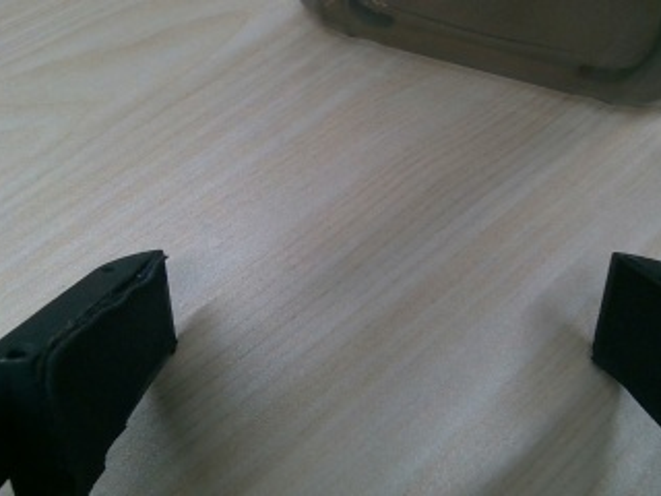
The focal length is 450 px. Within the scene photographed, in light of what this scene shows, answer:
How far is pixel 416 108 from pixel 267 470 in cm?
10.1

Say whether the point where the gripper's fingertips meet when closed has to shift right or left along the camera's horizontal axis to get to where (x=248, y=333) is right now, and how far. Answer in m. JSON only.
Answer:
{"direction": "left", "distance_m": 0.031}

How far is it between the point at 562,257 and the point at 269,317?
0.072 meters

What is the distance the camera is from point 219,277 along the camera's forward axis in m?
0.108

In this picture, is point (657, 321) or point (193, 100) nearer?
point (657, 321)

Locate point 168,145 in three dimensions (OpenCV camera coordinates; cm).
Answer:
(-4.5, -2.8, 12.5)

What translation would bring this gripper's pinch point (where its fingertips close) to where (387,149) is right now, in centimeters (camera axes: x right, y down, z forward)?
(0.3, -3.4, 0.9)

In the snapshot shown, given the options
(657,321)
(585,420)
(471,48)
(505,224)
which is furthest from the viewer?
(471,48)

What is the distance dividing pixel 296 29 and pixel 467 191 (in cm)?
7.7

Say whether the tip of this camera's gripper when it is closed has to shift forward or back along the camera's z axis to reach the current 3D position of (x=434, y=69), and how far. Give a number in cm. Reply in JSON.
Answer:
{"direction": "forward", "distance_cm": 2.2}

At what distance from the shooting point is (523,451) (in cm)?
9.0

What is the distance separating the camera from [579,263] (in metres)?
0.107

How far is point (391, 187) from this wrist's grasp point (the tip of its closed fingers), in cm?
2.4

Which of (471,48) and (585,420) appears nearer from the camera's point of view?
(585,420)

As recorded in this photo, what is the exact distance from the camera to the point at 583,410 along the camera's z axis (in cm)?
9.3

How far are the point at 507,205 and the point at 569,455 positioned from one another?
5.9 cm

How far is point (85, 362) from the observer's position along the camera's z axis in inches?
2.47

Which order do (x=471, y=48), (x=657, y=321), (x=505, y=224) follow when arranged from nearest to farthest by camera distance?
(x=657, y=321) < (x=505, y=224) < (x=471, y=48)

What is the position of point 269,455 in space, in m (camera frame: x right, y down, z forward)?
(-0.012, 0.042, 0.091)

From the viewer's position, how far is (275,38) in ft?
0.467

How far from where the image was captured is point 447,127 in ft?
0.413

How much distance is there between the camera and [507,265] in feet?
0.352

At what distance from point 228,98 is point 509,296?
9.5cm

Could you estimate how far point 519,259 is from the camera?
108 millimetres

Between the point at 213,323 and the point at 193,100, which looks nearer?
the point at 213,323

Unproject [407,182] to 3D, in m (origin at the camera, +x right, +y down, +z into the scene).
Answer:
(0.021, -0.017, 0.118)

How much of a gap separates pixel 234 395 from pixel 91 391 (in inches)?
1.45
